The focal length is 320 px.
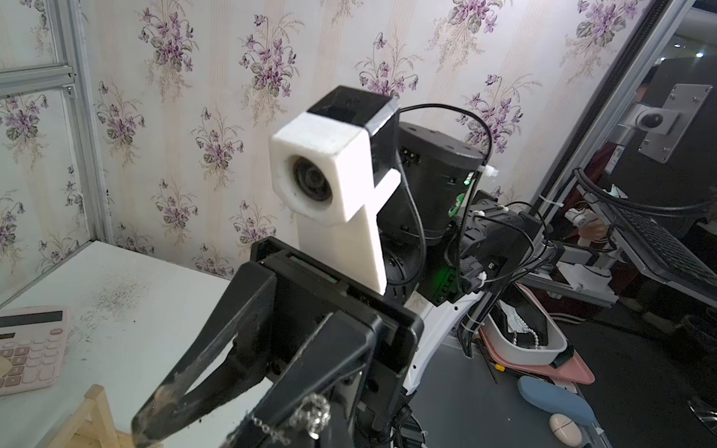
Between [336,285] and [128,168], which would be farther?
[128,168]

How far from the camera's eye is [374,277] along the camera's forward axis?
16.7 cm

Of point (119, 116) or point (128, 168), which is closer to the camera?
point (119, 116)

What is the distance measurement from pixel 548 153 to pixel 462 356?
0.479 metres

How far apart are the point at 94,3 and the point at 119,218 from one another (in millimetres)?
469

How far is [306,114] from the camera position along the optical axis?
0.407 ft

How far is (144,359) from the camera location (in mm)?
569

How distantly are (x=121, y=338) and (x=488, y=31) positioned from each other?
34.59 inches

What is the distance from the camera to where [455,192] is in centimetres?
21.2

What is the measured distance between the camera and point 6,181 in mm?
558

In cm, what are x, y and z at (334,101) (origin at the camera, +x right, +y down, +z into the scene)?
(-1.0, -4.4, 12.6)

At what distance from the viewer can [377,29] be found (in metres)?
0.613

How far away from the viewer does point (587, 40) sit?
1.996 ft

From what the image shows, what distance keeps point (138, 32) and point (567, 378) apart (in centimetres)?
122.4

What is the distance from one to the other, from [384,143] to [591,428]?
0.921 m

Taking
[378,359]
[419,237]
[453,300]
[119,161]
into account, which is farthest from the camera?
[119,161]

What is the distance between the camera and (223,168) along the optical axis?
0.740 meters

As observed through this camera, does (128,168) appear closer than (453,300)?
No

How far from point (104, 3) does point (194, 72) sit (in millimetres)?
202

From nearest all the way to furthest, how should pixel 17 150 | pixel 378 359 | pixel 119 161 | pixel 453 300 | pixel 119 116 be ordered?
1. pixel 378 359
2. pixel 453 300
3. pixel 17 150
4. pixel 119 116
5. pixel 119 161

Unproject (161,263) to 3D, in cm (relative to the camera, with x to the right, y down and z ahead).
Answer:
(-51.6, 9.6, 78.0)

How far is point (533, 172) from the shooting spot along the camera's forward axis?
714mm

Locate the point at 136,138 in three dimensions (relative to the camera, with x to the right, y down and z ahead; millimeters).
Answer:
(-528, -189, 714)
